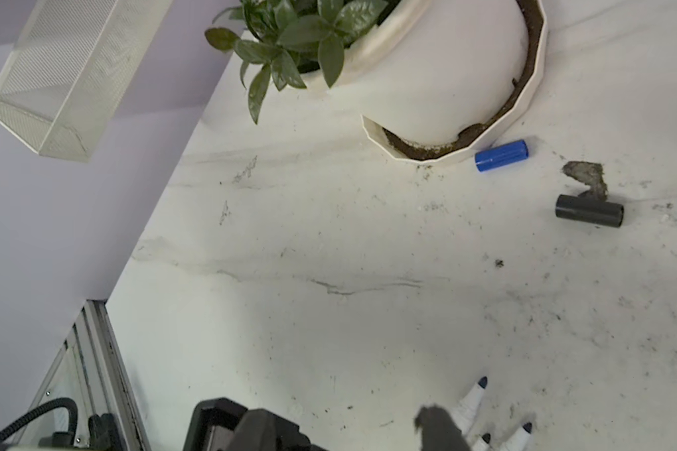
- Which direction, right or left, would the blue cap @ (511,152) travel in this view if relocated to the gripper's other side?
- Left
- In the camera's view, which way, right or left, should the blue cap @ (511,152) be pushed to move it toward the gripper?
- Left
